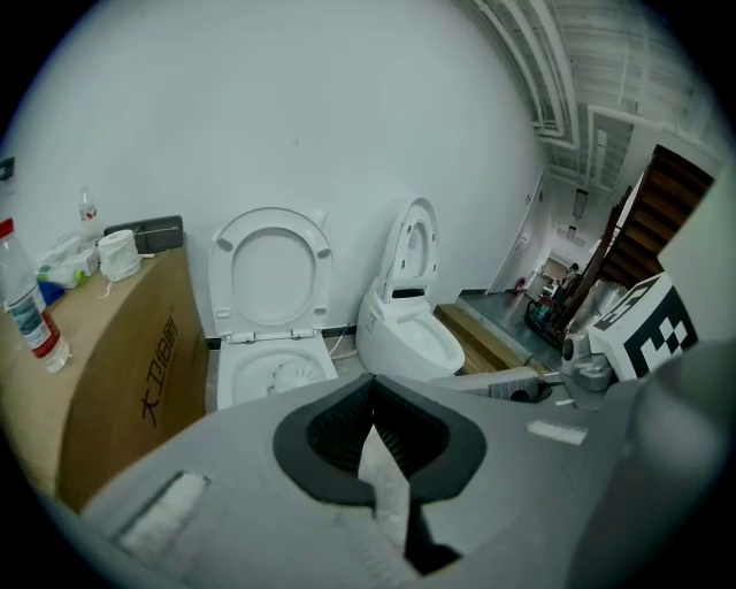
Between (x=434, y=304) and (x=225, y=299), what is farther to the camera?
(x=434, y=304)

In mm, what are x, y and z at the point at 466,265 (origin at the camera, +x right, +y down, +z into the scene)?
(969, -274, 1605)

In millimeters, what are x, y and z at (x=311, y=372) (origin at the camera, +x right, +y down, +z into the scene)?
(-99, 135, 269)

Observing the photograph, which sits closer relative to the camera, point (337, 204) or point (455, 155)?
point (337, 204)

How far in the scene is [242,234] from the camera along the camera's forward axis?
0.362 m

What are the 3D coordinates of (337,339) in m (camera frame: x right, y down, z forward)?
(-0.223, 0.330, 1.168)

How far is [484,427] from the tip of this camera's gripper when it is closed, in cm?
7.2

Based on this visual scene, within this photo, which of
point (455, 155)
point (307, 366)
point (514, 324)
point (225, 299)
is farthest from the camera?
point (514, 324)

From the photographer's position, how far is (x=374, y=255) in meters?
0.988

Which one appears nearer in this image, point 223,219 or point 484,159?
point 223,219

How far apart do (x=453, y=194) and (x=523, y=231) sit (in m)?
2.057

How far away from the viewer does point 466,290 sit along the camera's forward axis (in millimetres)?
1918

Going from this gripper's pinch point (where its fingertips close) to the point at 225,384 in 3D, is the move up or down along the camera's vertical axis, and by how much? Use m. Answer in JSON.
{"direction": "down", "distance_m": 0.198}

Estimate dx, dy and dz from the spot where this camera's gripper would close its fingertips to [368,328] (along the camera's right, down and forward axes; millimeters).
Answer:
(-15, 144, 825)

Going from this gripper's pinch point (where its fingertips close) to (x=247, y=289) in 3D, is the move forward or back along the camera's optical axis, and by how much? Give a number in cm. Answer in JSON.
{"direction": "forward", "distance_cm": 32.5}

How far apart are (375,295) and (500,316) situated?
1905mm

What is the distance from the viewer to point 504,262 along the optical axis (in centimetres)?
218.6

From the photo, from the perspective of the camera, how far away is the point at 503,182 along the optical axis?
1236 mm

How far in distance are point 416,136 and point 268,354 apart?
119.3cm

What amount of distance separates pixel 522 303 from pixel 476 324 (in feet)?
7.917

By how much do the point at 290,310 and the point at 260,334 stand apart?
0.135m

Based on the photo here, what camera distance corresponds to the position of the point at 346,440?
0.072 meters

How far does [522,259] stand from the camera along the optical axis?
2654 millimetres

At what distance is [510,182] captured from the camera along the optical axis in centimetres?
128.5

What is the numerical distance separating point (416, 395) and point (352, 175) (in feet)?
2.749

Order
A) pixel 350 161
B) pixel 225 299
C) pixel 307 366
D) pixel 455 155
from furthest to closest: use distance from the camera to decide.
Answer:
pixel 455 155, pixel 350 161, pixel 225 299, pixel 307 366

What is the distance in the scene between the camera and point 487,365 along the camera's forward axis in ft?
4.083
